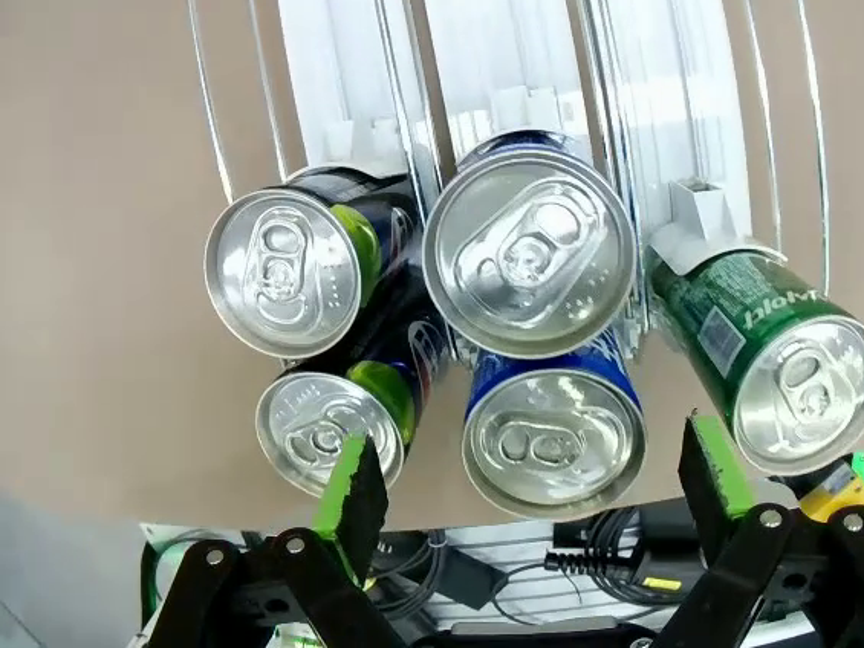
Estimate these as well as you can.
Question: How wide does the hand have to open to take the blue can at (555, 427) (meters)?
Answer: 0.049 m

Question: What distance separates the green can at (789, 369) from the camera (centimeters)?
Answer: 13.6 cm

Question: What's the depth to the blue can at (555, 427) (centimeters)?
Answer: 14.4 cm

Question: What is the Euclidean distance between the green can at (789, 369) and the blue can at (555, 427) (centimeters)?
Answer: 6.7 cm

